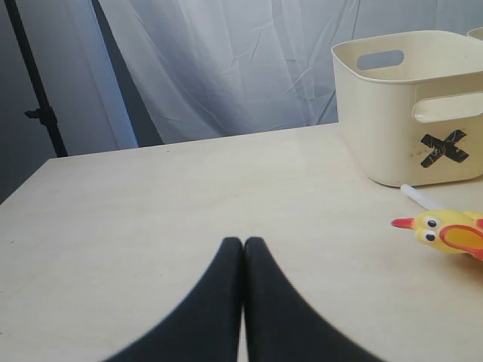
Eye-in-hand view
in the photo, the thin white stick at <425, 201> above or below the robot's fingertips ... above
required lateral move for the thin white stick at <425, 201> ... right
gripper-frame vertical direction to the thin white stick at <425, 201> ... down
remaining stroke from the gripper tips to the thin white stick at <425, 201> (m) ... 0.293
